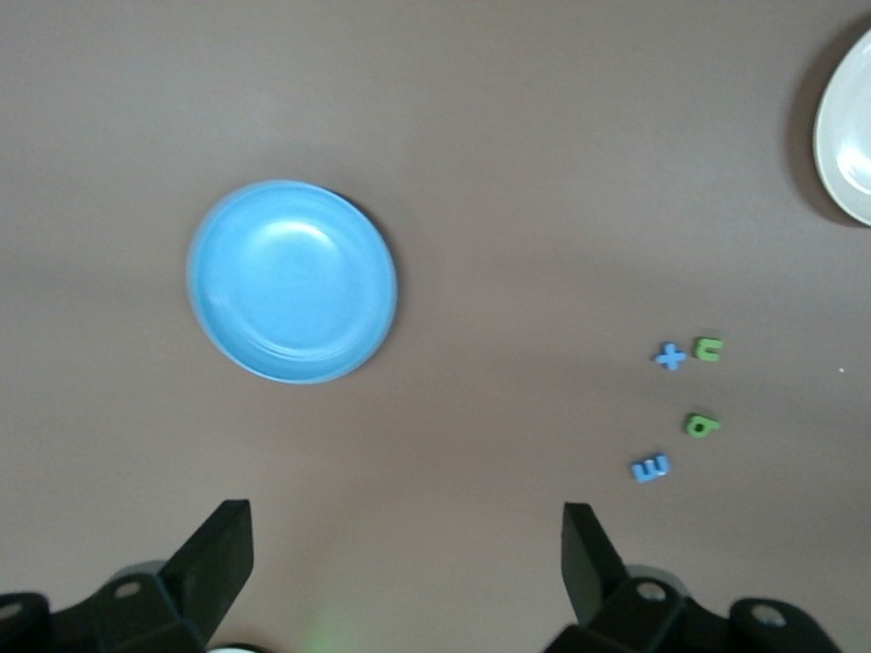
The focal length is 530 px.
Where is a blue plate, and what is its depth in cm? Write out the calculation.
Position in the image: (293, 282)
Opposite edges: (196, 234), (388, 329)
Apparent size = sqrt((388 - 196)**2 + (329 - 234)**2) = 214 px
Physical size ~ 20.3 cm
Depth = focal length * physical size / apparent size = 530 * 20.3 / 214 = 50.3 cm
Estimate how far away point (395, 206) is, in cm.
51.8
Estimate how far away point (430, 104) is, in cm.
49.4
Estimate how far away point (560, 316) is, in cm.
54.7
